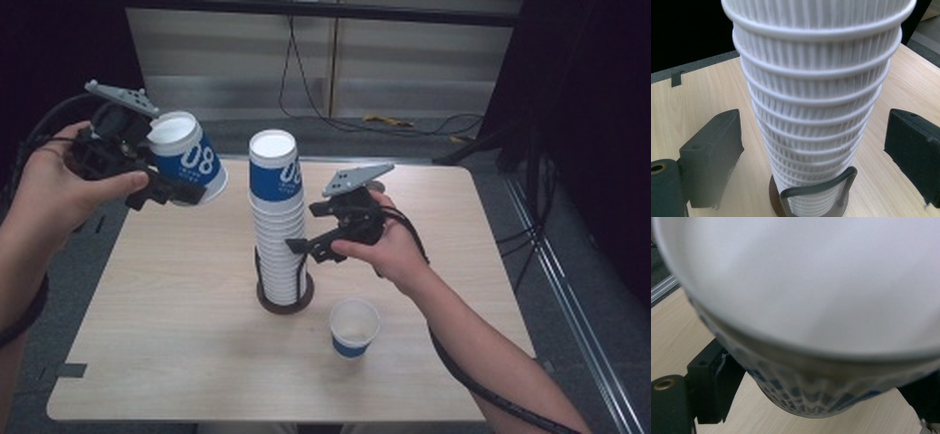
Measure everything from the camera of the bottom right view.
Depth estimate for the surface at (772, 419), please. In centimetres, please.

35.9 cm

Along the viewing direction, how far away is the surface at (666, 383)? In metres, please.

0.063 m

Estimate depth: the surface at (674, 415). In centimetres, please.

5.1 cm

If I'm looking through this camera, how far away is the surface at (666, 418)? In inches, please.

2.0 in

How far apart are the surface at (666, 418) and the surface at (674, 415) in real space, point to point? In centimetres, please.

0.2 cm

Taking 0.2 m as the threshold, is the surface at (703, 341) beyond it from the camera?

Yes

